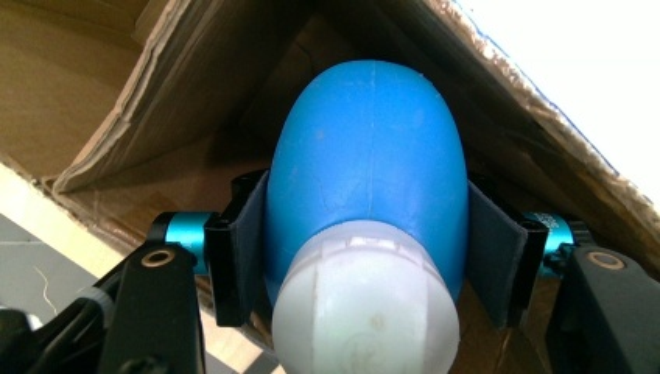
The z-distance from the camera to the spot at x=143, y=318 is 2.1 in.
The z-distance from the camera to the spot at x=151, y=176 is 4.7 in.
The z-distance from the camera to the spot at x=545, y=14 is 8.4 in.
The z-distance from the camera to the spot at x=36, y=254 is 41.3 in.
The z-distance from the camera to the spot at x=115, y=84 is 6.3 in.
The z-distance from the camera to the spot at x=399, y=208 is 3.1 in.
